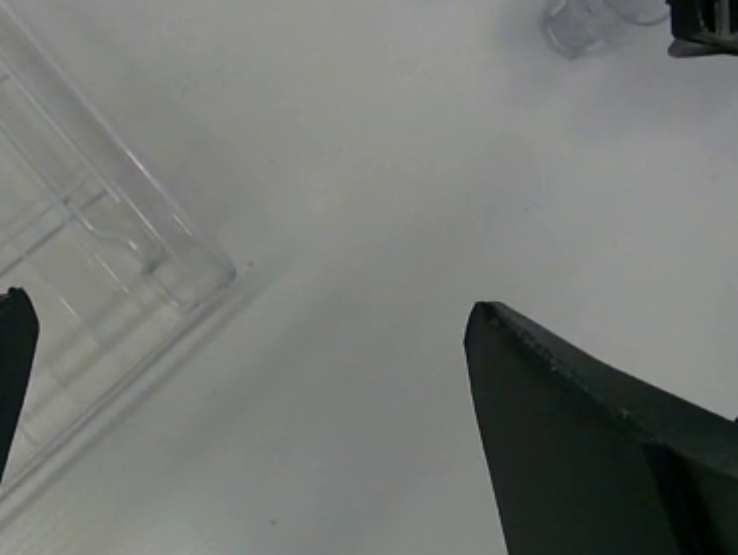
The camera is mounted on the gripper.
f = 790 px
I want to know how far point x=539, y=292 is from the camera. [cm] Answer: About 51.5 centimetres.
Along the viewing direction, how far away is point x=236, y=177, in cm? Answer: About 45.7 centimetres.
Give the depth of point x=352, y=19 relative to the camera. [cm] Answer: About 49.8 centimetres.
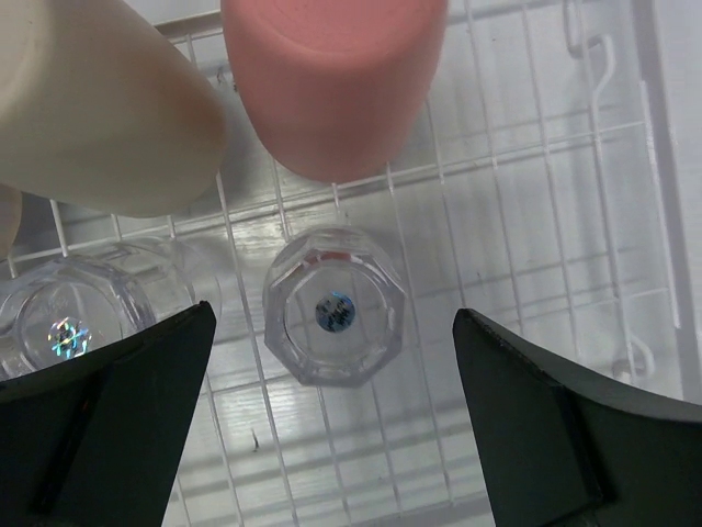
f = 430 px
I want to know how far point x=114, y=338 is from the camera. [cm] Answer: About 13.8 centimetres.
Along the viewing direction, how far away is point x=406, y=30, in cm? Answer: About 9.8 centimetres.
Give the depth of point x=422, y=486 relative to the camera. [cm] Answer: About 26.5 centimetres.
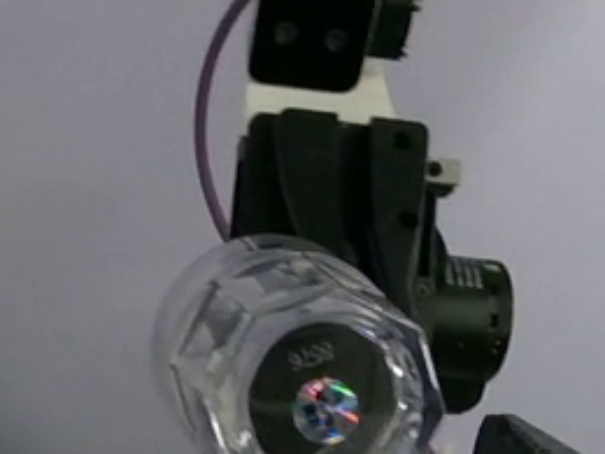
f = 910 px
I want to know how far point x=461, y=245 is from the camera. [cm] Answer: About 80.4 centimetres.
Along the viewing direction, how far away is point x=254, y=108, in cm? Answer: About 32.7 centimetres.
Give the depth of point x=178, y=373 relative to the camera. [cm] Answer: About 19.3 centimetres.
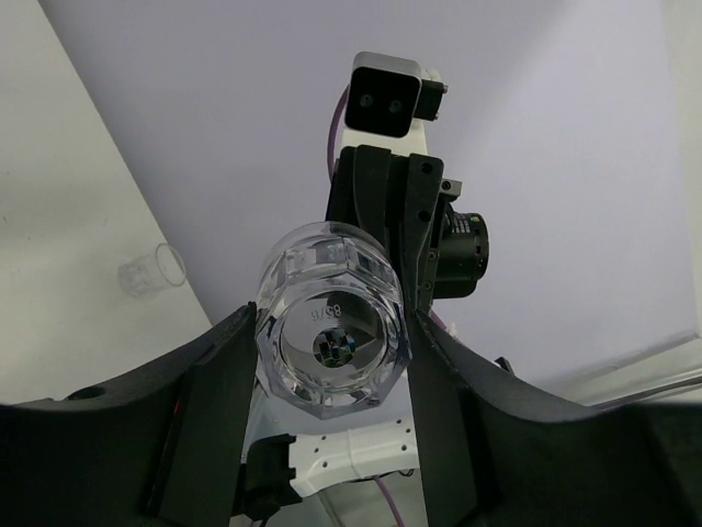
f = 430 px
I want to know how far point x=606, y=361 is from the camera. [cm] Answer: About 84.5 centimetres.
Along the viewing direction, how far away is point x=323, y=505, in cm? Answer: About 96.3 centimetres.
Give the depth of point x=654, y=392 relative to the camera. [cm] Answer: About 80.0 centimetres.
